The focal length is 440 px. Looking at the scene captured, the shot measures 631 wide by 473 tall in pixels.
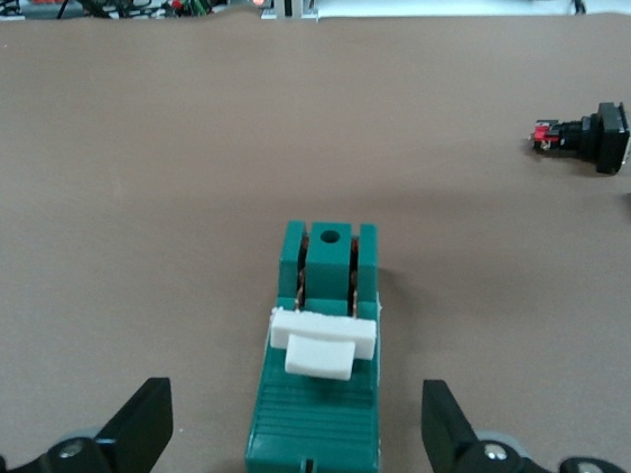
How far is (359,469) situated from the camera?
133mm

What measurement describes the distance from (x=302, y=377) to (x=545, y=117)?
1.125ft

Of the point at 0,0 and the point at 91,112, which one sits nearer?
the point at 91,112

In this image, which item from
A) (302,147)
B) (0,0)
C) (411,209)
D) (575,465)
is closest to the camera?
(575,465)

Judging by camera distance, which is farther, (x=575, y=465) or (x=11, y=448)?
(x=11, y=448)

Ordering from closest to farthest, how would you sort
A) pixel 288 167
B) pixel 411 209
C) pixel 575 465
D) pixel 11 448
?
pixel 575 465 → pixel 11 448 → pixel 411 209 → pixel 288 167

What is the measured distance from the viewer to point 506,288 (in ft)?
0.75

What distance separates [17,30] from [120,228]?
525 millimetres

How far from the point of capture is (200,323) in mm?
218

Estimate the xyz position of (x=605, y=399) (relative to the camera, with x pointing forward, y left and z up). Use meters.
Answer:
(0.180, -0.123, -0.069)

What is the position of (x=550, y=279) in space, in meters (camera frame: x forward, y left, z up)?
(0.233, -0.128, -0.024)

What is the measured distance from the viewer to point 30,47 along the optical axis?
55.3 centimetres

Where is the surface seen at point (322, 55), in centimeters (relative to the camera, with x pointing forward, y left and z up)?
(50.7, -0.8, 21.1)

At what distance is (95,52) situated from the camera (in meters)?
0.53

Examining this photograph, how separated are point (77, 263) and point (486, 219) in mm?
249

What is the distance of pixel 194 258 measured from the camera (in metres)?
0.25

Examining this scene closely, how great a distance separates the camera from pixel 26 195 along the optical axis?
0.31m

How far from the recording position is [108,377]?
7.70 inches

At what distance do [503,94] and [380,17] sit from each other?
28.8 centimetres

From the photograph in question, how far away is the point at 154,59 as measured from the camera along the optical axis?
50.8 centimetres

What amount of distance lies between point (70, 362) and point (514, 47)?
55.5 centimetres

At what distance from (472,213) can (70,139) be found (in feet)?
1.07
